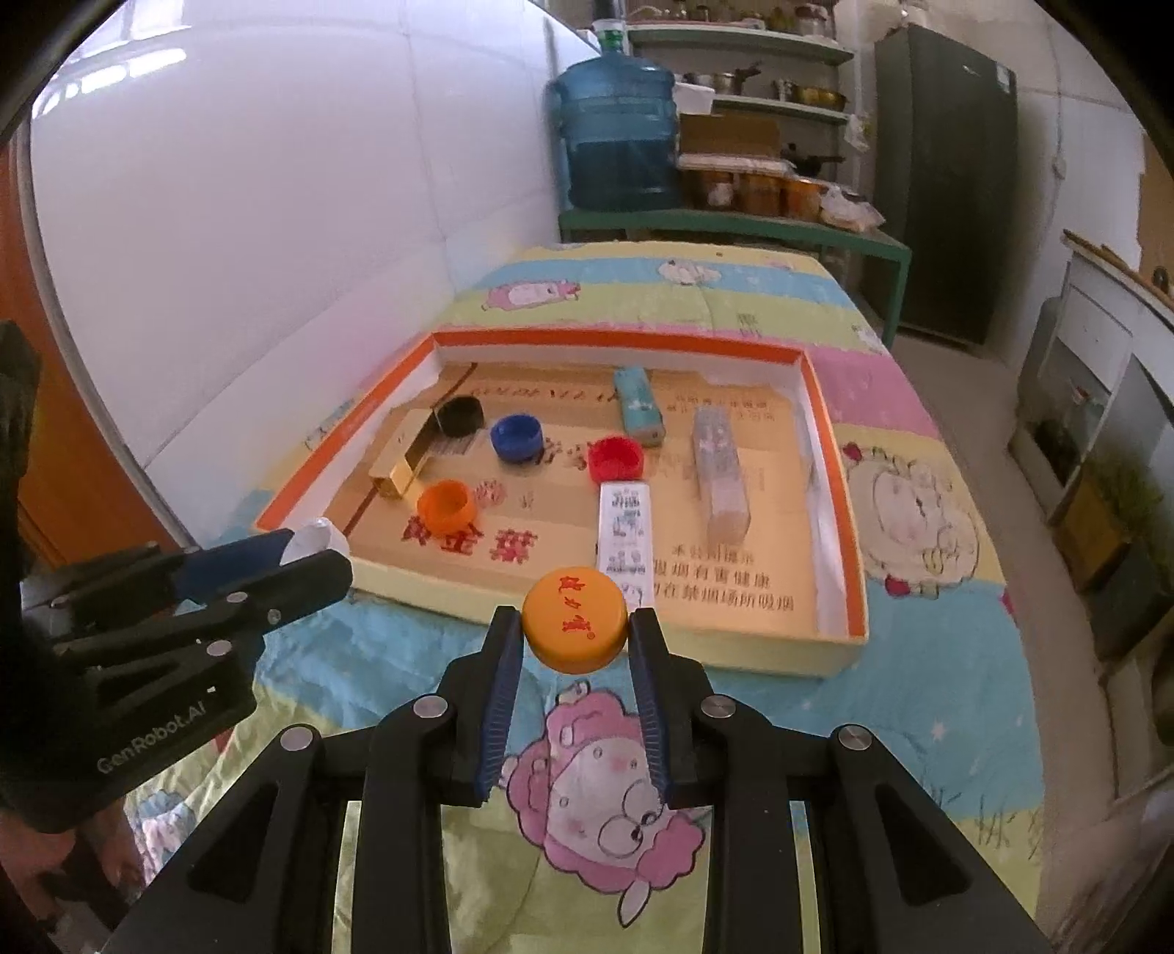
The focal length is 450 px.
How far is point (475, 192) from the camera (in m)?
0.529
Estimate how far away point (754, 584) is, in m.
0.192
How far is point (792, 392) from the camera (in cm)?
28.7
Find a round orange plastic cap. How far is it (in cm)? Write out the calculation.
Location: (574, 619)
Opposite edges: (575, 566), (575, 674)
Span in the image = 674 − 566 = 108 px
True span ≈ 3.0 cm
Distance from the camera = focal length × true span / span in the image = 450 × 3.0 / 108 = 12.5 cm
